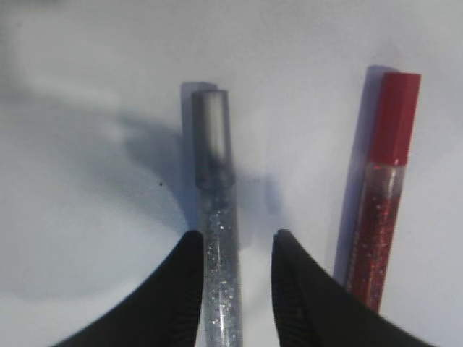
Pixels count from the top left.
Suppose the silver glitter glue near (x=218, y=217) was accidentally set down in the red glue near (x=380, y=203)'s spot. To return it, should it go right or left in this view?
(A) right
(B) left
B

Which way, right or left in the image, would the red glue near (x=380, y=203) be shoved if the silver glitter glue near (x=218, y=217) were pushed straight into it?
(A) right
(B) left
A

